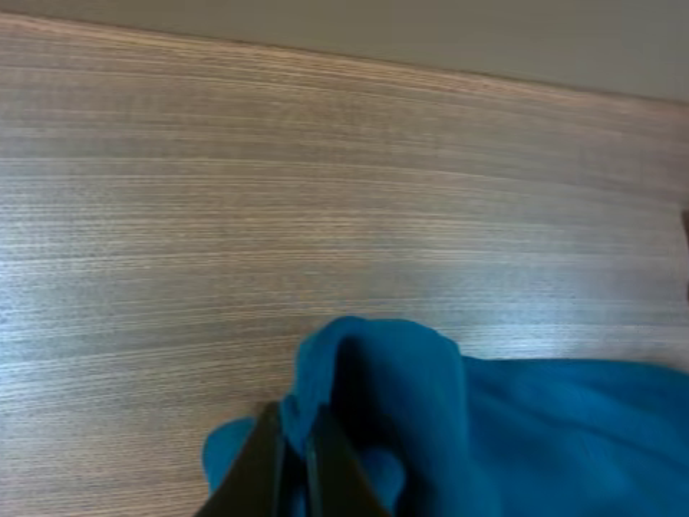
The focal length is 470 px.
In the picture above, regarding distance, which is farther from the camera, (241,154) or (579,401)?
(579,401)

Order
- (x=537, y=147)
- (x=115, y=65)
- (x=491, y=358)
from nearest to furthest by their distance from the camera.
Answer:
1. (x=115, y=65)
2. (x=491, y=358)
3. (x=537, y=147)

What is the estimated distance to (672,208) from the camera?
1.664ft

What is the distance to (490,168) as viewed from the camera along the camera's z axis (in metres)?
0.436

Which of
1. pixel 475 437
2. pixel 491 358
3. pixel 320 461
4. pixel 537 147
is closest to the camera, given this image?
pixel 320 461

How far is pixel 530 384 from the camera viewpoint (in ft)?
1.339

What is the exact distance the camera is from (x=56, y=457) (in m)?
0.287

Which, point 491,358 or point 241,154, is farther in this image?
point 491,358

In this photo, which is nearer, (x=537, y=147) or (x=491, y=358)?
(x=491, y=358)

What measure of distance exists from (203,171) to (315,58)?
5.46 inches

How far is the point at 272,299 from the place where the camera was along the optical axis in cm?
35.1

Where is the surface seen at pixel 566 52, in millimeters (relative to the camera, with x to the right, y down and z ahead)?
(189, -177, 417)

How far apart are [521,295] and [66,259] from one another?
1.219 feet

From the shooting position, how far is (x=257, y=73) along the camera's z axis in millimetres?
371

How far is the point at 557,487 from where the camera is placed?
1.279 ft

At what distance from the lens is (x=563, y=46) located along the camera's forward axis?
15.97 inches

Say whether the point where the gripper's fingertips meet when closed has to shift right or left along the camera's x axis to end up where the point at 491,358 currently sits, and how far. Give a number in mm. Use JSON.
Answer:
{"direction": "right", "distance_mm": 134}

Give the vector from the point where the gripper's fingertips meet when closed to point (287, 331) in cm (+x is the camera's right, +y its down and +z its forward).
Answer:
(-3.4, 2.1, 25.7)

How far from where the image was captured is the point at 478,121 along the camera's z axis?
0.439 metres

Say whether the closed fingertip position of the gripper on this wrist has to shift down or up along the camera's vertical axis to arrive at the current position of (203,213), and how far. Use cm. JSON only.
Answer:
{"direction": "up", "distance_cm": 6.8}

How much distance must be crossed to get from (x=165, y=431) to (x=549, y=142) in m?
0.421

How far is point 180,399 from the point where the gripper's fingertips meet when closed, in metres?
0.257

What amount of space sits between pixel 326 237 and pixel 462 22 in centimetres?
19.4

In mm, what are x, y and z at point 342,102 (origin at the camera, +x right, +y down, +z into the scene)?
(-3, -131, 393)

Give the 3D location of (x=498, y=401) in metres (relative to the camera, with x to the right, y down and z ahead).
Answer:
(0.125, 0.117, 0.394)

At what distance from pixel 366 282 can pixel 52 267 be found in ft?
0.760

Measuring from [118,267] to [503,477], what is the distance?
334 millimetres
